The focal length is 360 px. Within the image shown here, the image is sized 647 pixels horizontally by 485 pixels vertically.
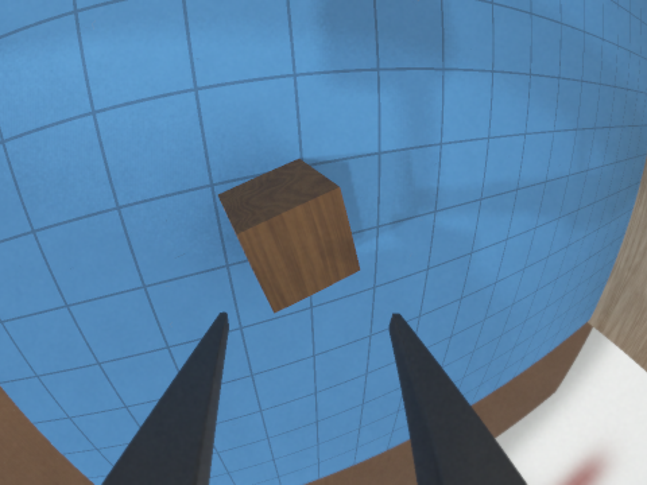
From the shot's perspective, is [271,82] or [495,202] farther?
[495,202]

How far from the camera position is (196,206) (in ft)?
0.664

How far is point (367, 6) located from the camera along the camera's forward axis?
7.38 inches

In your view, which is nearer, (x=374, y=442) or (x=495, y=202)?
(x=495, y=202)

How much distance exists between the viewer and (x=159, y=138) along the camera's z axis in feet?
0.575

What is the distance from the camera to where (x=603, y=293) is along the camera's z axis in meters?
0.650

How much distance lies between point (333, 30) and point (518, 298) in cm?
40.2

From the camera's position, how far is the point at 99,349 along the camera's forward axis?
21.5cm

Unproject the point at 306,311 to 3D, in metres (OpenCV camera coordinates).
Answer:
(-0.013, 0.054, 0.278)

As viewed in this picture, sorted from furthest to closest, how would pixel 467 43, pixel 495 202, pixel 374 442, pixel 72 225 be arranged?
pixel 374 442, pixel 495 202, pixel 467 43, pixel 72 225

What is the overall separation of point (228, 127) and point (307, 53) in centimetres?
6.3

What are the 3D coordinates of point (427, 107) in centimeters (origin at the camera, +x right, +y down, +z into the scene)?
(7.6, -9.5, 23.9)

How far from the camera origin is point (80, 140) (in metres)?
0.155

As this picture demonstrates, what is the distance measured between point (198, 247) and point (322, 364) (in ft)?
0.551

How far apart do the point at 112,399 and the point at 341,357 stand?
20.6 centimetres

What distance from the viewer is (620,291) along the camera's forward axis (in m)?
0.605

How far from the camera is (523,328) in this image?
49.0cm
